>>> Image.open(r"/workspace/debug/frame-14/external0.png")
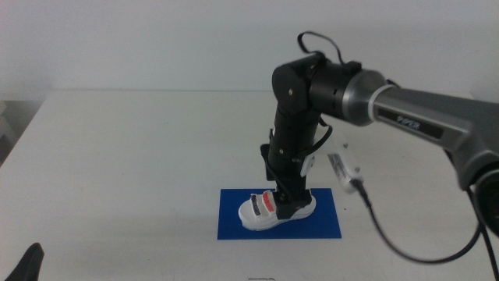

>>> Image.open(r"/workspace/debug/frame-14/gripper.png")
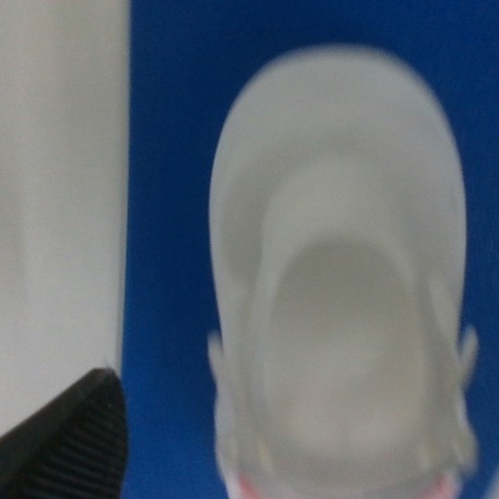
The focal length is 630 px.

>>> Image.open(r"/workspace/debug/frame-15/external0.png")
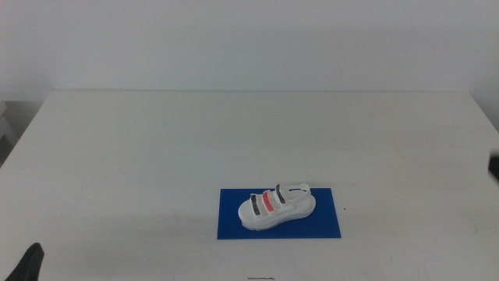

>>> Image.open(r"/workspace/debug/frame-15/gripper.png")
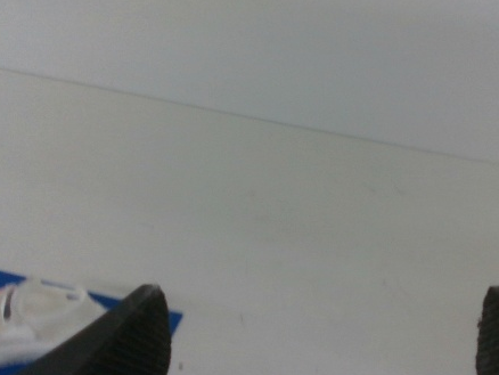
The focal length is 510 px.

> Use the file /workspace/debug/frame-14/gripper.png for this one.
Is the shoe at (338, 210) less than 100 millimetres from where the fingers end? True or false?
true
